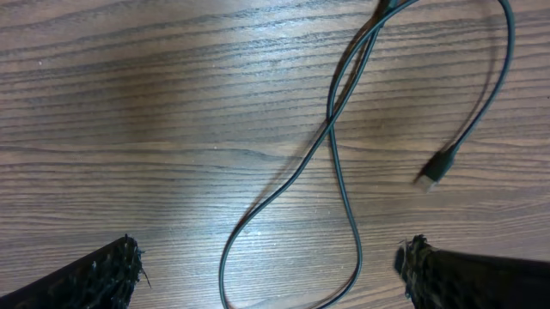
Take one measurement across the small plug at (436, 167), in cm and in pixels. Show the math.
True span ≈ 4.7 cm
Edge pixels: (421, 187), (454, 145)
Apparent span = √((454 - 421)² + (187 - 145)²) = 53 px
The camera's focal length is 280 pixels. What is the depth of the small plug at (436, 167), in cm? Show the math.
Distance from the camera = focal length × true span / apparent span = 280 × 4.7 / 53 = 24.8 cm
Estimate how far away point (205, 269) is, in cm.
24.7
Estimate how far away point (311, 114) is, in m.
0.211
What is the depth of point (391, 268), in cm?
29.2
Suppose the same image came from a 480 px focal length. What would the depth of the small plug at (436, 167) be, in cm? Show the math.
Distance from the camera = focal length × true span / apparent span = 480 × 4.7 / 53 = 42.6 cm
